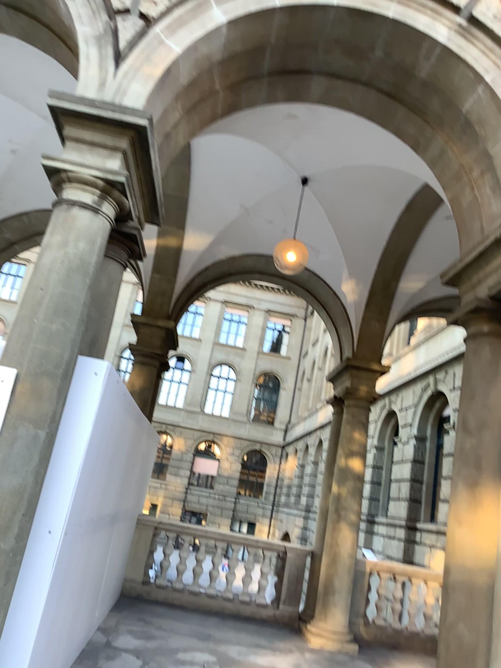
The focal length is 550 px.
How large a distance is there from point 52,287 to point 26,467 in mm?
981

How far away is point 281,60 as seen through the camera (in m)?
4.27

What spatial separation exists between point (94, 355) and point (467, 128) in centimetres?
318

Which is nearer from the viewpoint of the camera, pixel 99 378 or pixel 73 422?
pixel 73 422

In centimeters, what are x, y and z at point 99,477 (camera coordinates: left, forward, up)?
(108, 397, -108)

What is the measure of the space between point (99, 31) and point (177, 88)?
1.96 ft

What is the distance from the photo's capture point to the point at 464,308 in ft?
13.9

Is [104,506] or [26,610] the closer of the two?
[26,610]

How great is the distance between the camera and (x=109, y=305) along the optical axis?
390 cm

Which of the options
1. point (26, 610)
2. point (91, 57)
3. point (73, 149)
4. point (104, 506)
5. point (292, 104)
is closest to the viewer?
point (26, 610)

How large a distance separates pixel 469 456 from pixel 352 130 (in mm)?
2942

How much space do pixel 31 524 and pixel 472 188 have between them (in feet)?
12.7

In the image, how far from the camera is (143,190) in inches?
149

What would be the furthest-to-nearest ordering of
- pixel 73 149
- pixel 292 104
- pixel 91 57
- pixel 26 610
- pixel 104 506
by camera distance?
pixel 292 104, pixel 104 506, pixel 91 57, pixel 73 149, pixel 26 610

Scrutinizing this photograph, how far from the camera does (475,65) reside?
379cm

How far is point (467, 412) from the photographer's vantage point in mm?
3904

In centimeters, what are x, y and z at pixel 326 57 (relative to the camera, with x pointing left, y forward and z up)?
(-59, 427, 207)

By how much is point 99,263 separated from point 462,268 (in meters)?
2.76

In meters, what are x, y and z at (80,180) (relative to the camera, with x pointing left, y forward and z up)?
(1.00, 3.30, 0.87)

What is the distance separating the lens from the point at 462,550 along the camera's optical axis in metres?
3.62

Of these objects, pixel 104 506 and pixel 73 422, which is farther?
pixel 104 506

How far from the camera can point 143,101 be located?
3.52 m

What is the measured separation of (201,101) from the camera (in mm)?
4301
